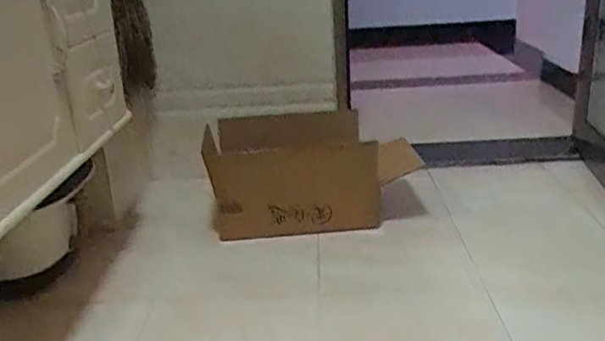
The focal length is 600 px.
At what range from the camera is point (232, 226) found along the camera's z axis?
1210mm

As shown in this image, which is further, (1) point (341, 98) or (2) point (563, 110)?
(2) point (563, 110)

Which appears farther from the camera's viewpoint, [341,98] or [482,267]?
[341,98]

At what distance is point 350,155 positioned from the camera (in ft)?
3.817

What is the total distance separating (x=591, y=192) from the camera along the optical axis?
1274mm

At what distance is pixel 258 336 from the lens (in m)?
0.936

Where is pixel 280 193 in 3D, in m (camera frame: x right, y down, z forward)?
(-0.043, 0.045, 1.156)

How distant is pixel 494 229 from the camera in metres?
1.178

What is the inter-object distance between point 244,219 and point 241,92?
0.265 meters

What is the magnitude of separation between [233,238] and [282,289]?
0.223 meters

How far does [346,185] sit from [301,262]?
0.179 meters

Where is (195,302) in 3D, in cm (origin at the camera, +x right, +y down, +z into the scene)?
(-18.0, 22.2, 101.6)

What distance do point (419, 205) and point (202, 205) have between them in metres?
0.544

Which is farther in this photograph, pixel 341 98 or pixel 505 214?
pixel 341 98

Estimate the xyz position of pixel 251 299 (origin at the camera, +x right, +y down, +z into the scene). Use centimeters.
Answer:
(-8.6, 21.6, 101.9)

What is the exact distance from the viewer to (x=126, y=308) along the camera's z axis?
103.8cm

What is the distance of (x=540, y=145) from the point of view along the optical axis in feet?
5.087

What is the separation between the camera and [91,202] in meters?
1.135

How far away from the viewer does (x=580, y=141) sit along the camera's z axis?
1.528 meters

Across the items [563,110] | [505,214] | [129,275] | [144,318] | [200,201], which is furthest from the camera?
[563,110]

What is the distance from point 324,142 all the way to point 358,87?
566mm

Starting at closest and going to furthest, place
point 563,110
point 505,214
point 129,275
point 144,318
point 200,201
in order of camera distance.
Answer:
1. point 144,318
2. point 129,275
3. point 505,214
4. point 200,201
5. point 563,110

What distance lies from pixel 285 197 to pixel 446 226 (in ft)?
1.059
